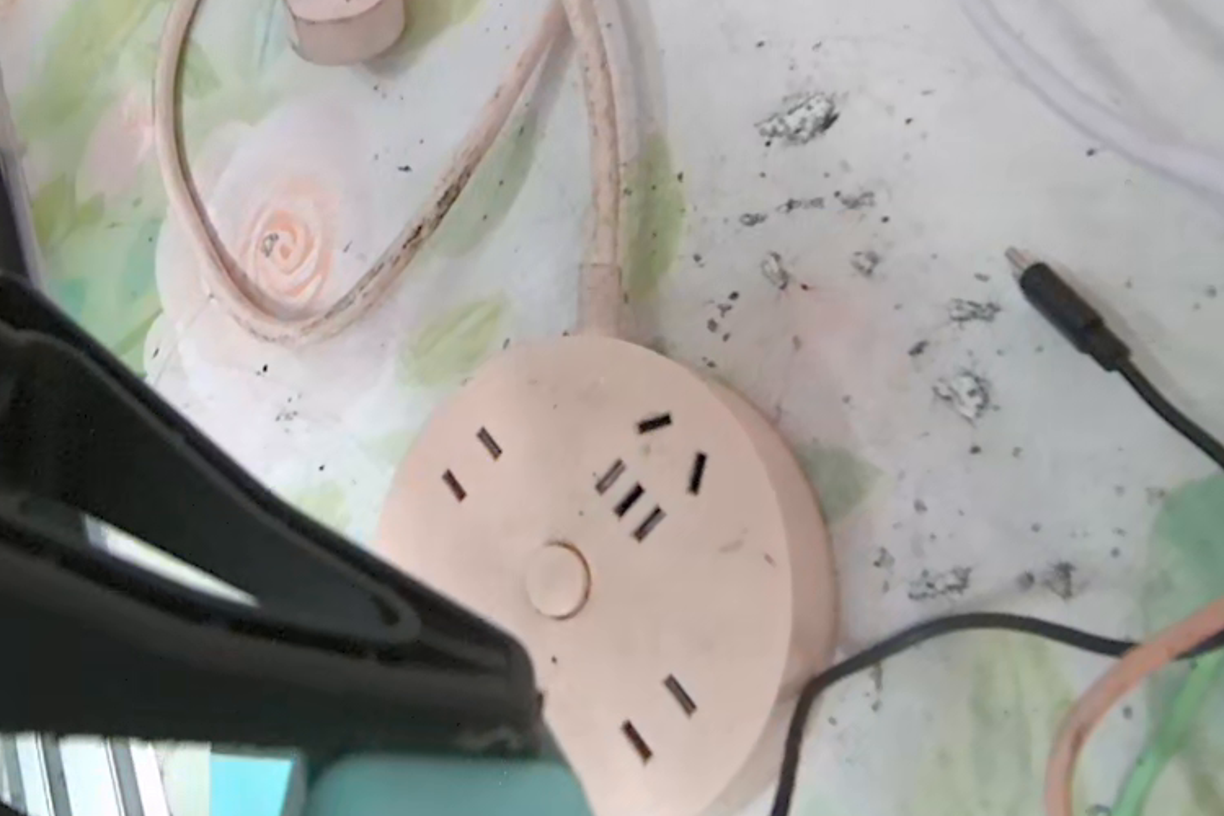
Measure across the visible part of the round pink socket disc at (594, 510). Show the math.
Physical span ≈ 9.6 cm
Edges: (480, 367), (781, 746)
Apparent span = √((781 − 480)² + (746 − 367)²) = 484 px
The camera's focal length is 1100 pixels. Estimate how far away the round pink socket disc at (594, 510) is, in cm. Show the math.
Depth = focal length × physical span / apparent span = 1100 × 9.6 / 484 = 21.8 cm
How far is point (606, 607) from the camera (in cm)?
22.6
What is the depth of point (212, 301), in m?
0.353
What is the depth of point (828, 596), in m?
0.225
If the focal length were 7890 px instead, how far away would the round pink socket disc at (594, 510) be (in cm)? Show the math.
Depth = focal length × physical span / apparent span = 7890 × 9.6 / 484 = 156.5 cm
